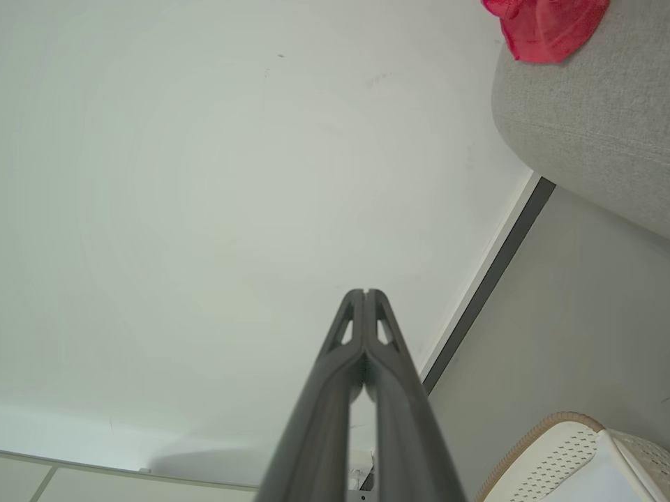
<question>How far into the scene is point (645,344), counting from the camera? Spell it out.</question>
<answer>seventeen inches</answer>
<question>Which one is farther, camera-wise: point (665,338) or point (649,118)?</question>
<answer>point (665,338)</answer>
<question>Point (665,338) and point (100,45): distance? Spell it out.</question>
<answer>thirty-seven inches</answer>
